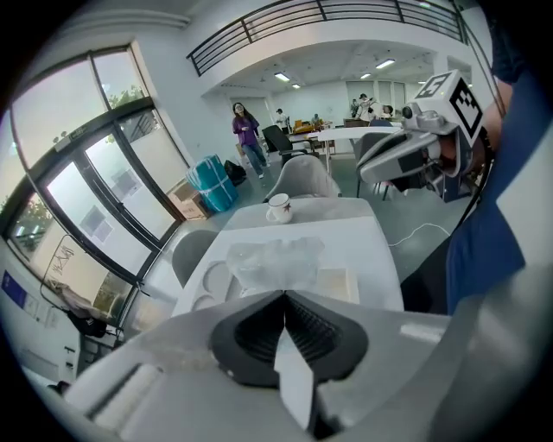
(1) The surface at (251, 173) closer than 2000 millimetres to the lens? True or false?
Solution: False
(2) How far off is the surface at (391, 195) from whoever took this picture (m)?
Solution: 1.402 metres
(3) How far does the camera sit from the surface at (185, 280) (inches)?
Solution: 20.3 inches
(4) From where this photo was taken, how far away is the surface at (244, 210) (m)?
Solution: 0.650 metres
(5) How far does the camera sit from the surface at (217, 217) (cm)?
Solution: 214.6 centimetres
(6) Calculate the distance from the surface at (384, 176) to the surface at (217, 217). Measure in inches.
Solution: 93.1 inches
